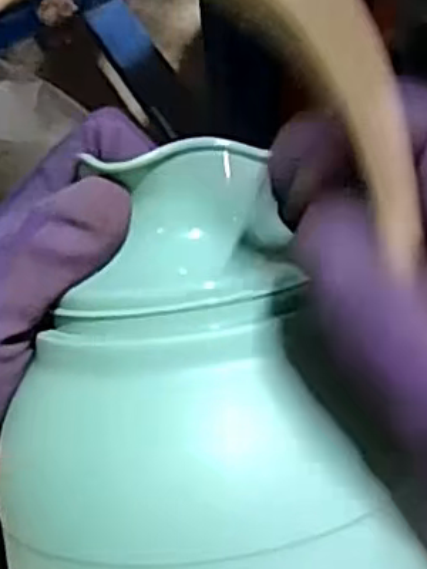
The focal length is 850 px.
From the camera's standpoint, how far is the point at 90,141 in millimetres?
302

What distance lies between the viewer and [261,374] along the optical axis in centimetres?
25.5

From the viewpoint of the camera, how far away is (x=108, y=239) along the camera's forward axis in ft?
0.878

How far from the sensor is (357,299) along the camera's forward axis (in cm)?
21.4

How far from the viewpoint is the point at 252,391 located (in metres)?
0.254

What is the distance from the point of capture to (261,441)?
25.3cm

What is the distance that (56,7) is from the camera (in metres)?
0.527

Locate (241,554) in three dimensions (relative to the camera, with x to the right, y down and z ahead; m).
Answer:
(0.008, 0.076, 0.248)

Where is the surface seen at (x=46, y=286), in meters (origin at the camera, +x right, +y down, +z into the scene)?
(-0.052, 0.000, 0.270)

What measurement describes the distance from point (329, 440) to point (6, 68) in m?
0.567

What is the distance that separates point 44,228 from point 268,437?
0.092 meters

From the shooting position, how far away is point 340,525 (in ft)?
0.830

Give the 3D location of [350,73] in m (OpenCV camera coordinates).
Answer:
(0.032, -0.050, 0.197)

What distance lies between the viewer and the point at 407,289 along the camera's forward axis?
0.214m

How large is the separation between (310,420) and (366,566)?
0.153 feet

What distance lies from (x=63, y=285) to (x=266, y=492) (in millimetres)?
89
